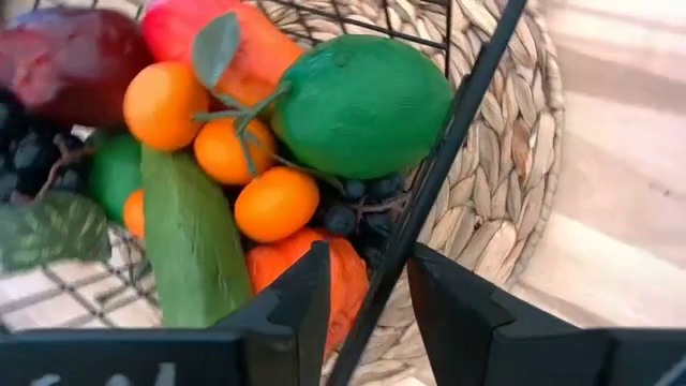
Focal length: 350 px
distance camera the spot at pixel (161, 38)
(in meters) ~0.191m
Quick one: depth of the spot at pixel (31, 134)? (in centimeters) ~20.0cm
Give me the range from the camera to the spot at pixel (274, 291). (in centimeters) ~7.2cm
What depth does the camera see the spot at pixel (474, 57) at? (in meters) ~0.213m
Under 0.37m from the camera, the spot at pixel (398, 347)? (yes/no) Yes
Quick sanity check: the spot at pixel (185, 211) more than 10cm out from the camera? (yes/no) Yes
